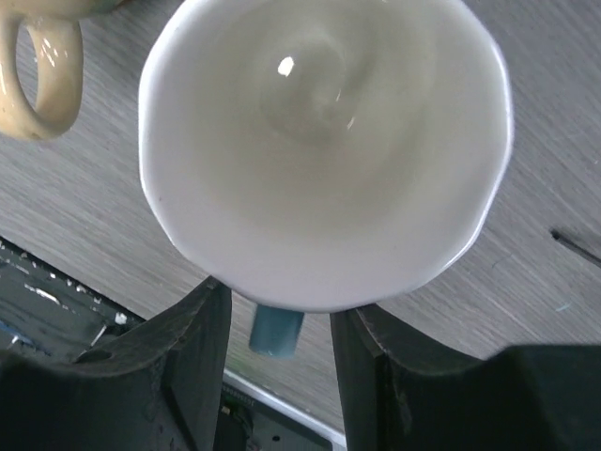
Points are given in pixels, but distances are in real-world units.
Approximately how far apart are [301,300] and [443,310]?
7.43 inches

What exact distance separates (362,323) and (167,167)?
0.185ft

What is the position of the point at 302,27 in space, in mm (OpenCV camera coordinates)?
(1, -85, 175)

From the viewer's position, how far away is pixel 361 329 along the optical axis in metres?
0.090

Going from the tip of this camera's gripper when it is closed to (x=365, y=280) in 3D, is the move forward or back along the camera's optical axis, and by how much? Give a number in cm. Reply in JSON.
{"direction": "back", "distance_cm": 4.7}

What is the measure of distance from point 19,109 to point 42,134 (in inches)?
0.54

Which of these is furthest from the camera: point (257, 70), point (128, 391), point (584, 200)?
point (584, 200)

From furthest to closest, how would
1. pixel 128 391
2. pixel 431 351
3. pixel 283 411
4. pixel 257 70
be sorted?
1. pixel 283 411
2. pixel 257 70
3. pixel 431 351
4. pixel 128 391

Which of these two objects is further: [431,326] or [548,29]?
[431,326]

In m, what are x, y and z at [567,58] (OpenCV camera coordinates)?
(0.125, -0.078, 0.194)

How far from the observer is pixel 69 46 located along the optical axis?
0.148m

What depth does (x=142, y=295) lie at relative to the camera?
0.837 ft

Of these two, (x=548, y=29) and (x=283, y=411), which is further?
(x=283, y=411)

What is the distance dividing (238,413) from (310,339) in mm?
78

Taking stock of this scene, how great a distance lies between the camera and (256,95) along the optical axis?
0.591ft

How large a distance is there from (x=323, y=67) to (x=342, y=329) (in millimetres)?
123

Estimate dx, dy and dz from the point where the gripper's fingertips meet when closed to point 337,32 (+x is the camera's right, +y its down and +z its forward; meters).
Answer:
(0.024, -0.103, 0.026)

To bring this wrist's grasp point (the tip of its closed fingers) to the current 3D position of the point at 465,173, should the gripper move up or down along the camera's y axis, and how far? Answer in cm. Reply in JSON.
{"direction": "up", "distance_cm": 3.2}

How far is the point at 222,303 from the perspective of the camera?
0.402ft

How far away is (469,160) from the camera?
0.092 m

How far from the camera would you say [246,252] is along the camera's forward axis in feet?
0.335

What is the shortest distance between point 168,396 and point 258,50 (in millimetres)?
148

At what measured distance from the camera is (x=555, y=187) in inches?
8.80

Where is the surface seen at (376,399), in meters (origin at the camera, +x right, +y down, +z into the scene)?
(0.013, 0.030, 0.070)

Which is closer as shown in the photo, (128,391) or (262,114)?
(128,391)

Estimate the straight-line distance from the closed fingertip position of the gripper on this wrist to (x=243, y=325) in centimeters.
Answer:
13.1

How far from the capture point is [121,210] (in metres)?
0.228
